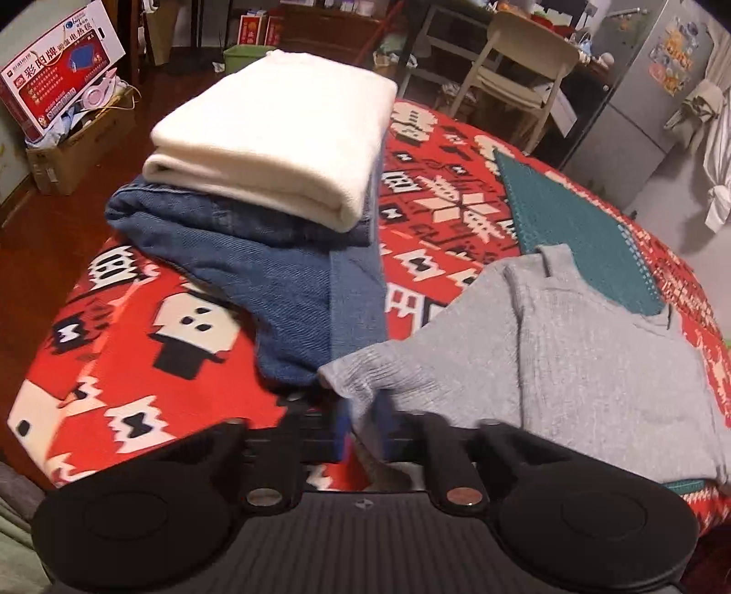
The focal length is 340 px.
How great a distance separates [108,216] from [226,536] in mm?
217

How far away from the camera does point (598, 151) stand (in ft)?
4.170

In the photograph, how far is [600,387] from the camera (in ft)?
0.739

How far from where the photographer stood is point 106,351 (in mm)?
147

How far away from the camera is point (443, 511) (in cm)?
5.8

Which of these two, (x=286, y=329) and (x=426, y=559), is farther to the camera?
(x=286, y=329)

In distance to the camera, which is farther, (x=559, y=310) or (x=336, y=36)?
(x=336, y=36)

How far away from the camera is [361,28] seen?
1.156 meters

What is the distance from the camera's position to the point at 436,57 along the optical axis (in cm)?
140.0

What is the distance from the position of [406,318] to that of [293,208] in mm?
98

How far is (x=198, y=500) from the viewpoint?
0.054 meters

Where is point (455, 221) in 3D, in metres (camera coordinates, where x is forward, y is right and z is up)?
(0.294, 0.081, 0.088)

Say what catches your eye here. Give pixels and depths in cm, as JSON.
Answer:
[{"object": "cream folded garment", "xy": [274, 137], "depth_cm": 17.1}]

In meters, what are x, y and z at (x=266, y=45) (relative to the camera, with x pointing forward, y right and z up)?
(1.336, -0.539, 1.462)

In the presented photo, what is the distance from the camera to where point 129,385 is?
5.65 inches

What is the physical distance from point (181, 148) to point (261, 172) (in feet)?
0.179

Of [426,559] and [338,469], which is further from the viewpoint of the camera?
[338,469]

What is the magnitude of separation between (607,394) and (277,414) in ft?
0.821
